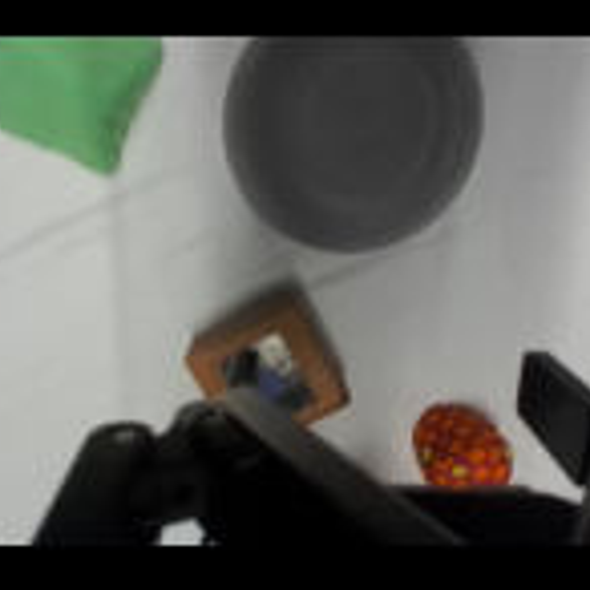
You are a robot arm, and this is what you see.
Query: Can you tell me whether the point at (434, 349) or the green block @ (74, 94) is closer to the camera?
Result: The green block @ (74, 94).
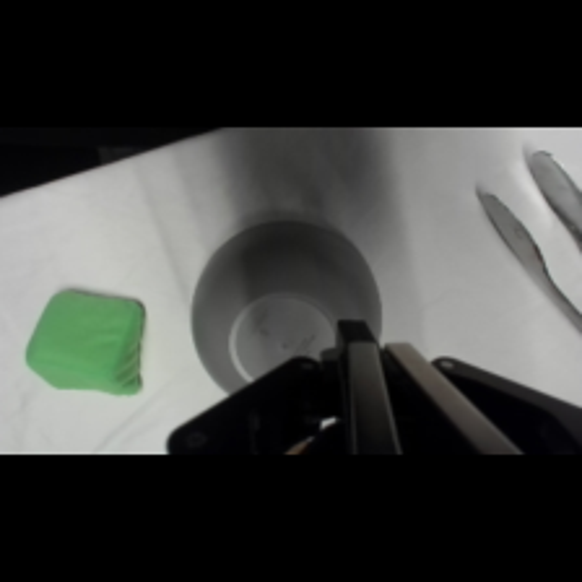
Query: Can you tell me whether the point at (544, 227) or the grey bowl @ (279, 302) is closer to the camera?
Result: The grey bowl @ (279, 302).
